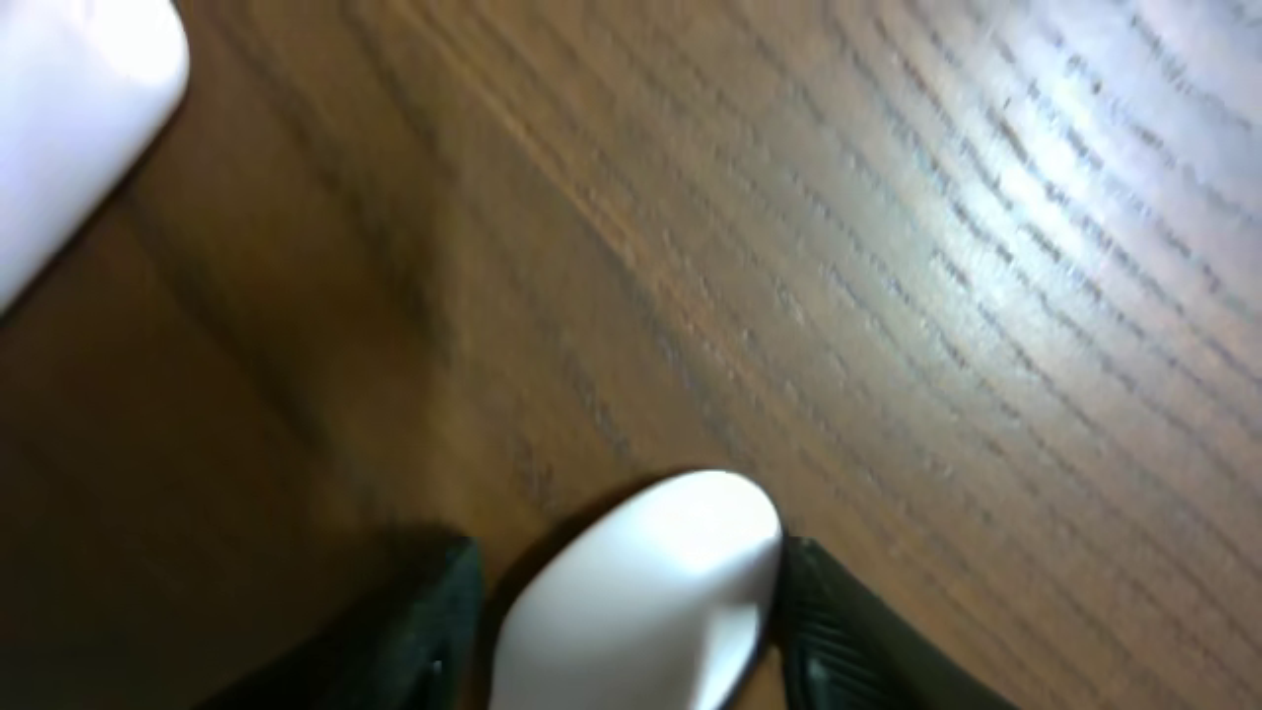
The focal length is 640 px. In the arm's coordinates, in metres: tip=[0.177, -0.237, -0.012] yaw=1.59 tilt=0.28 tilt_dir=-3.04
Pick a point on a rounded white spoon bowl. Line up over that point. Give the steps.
Rounded white spoon bowl: pixel (651, 553)
Spot straight below the gripper: (623, 587)
Gap right in the picture: about 0.004 m
Gap up in the picture: about 0.006 m
Picture right, in the arm's axes = (cos(yaw), sin(yaw)) = (cos(1.59), sin(1.59)) = (-0.019, 1.000)
Picture up, in the arm's axes = (-sin(yaw), cos(yaw)) = (-1.000, -0.019)
Move = gap right * picture right + gap up * picture up = 0.004 * (-0.019, 1.000) + 0.006 * (-1.000, -0.019) = (-0.006, 0.004) m
Target = tip + move = (0.177, -0.237) + (-0.006, 0.004) = (0.171, -0.233) m
Length of the move = sqrt((-0.006)^2 + 0.004^2) = 0.007 m
Lined up to begin with (within 0.02 m)? 0.007 < 0.02, so yes
